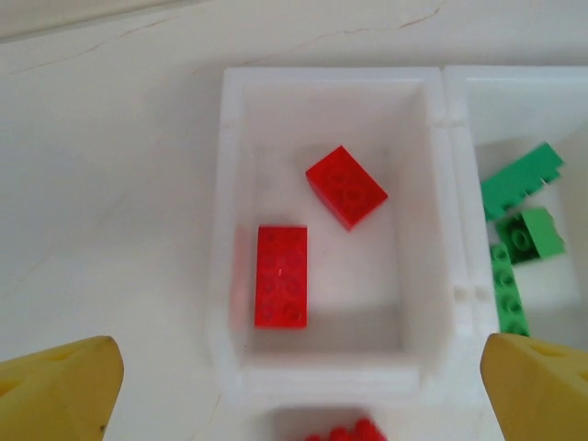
Estimate the physical length of the red lego at (344, 186) from the picture. Report lengths in mm. -> 48 mm
What's the red lego at (344, 186)'s width in mm? -> 34 mm
What's the depth to the red lego at (344, 186) in mm? -> 238 mm
